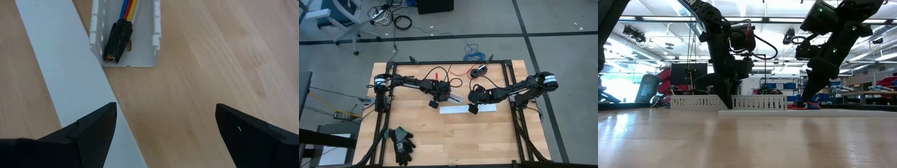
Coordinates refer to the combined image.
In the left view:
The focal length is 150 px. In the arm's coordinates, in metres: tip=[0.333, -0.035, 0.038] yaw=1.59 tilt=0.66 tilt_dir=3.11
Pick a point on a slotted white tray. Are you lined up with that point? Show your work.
Slotted white tray: pixel (144, 46)
Where the gripper would land if it went straight down: (158, 116)
Error right in the image: about -0.016 m
Error up in the image: about 0.078 m
Image right, in the arm's axes = (cos(yaw), sin(yaw)) = (cos(1.59), sin(1.59)) = (-0.019, 1.000)
Image up, in the arm's axes = (-sin(yaw), cos(yaw)) = (-1.000, -0.019)
Move = error right * image right + error up * image up = -0.016 * (-0.019, 1.000) + 0.078 * (-1.000, -0.019) = (-0.078, -0.017) m
New position = tip + move = (0.333, -0.035) + (-0.078, -0.017) = (0.255, -0.052) m
Length of the move = sqrt((-0.078)^2 + (-0.017)^2) = 0.080 m
Lined up (within 0.02 m)? 0.080 >= 0.02, so no
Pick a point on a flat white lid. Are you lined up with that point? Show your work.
Flat white lid: pixel (61, 75)
Where the gripper would land if it went straight down: (158, 116)
Error right in the image: about -0.103 m
Error up in the image: about 0.040 m
Image right, in the arm's axes = (cos(yaw), sin(yaw)) = (cos(1.59), sin(1.59)) = (-0.019, 1.000)
Image up, in the arm's axes = (-sin(yaw), cos(yaw)) = (-1.000, -0.019)
Move = error right * image right + error up * image up = -0.103 * (-0.019, 1.000) + 0.040 * (-1.000, -0.019) = (-0.038, -0.104) m
New position = tip + move = (0.333, -0.035) + (-0.038, -0.104) = (0.295, -0.139) m
Length of the move = sqrt((-0.038)^2 + (-0.104)^2) = 0.111 m
Lined up (within 0.02 m)? 0.111 >= 0.02, so no
